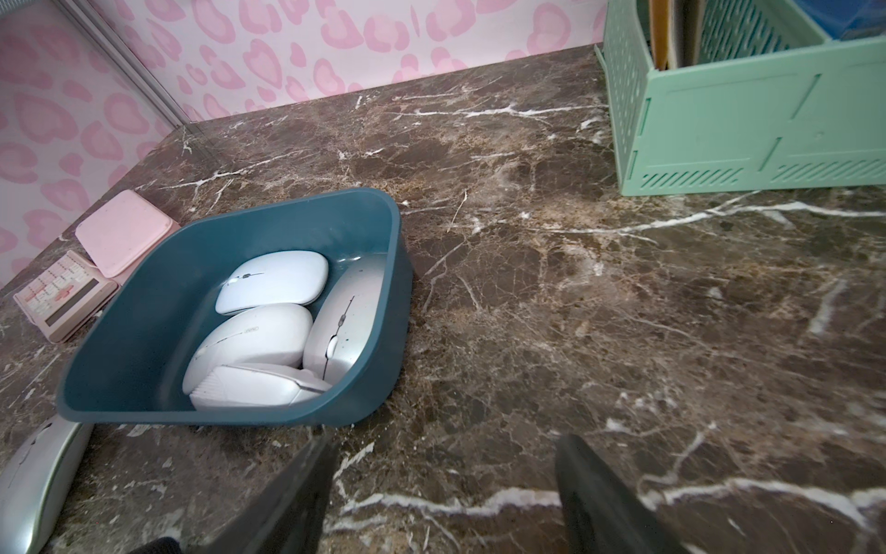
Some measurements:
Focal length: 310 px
Hey, is the dark blue storage box at (143, 312) within 40 cm of your fingertips right now? Return a boolean.
Answer: True
